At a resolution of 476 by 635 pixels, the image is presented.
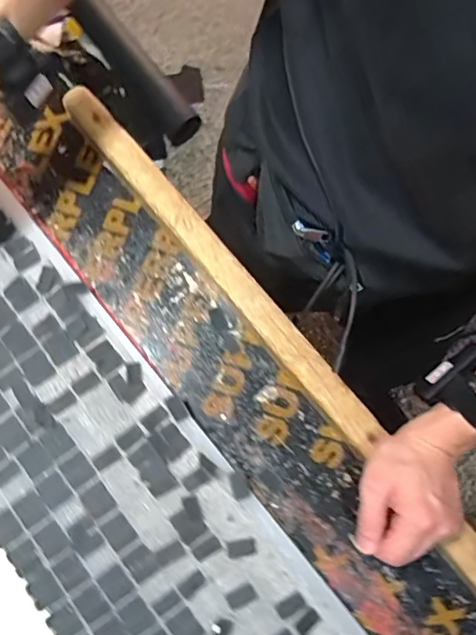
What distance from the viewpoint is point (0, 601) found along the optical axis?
1.441 ft

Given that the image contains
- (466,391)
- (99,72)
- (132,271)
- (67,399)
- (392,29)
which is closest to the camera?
(392,29)

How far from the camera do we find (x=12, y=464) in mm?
491

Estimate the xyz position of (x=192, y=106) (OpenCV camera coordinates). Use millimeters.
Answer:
(-166, -651, 1766)

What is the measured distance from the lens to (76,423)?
0.511 metres

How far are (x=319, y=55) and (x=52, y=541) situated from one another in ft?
1.618

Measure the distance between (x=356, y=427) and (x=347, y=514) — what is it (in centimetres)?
9.5

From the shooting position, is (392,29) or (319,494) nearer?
(392,29)

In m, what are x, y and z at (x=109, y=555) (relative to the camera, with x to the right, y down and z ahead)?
(-0.132, 0.246, 0.472)

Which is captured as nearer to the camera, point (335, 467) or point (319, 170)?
point (319, 170)

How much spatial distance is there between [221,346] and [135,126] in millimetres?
1363

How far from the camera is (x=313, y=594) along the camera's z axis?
478mm

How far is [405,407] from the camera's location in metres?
1.501

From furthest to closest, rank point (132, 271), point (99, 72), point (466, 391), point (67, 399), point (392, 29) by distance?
1. point (99, 72)
2. point (132, 271)
3. point (67, 399)
4. point (466, 391)
5. point (392, 29)

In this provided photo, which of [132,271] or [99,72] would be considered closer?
[132,271]

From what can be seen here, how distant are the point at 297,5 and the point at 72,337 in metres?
0.345

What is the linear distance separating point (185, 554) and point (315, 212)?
358 millimetres

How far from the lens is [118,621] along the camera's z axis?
45.6 centimetres

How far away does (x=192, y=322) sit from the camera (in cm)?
58.0

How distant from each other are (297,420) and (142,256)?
25.6cm

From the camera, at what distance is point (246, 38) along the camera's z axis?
182.8 cm

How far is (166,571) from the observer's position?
0.472 meters

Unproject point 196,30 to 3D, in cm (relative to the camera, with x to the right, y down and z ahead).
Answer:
(-15.9, -90.2, 183.1)
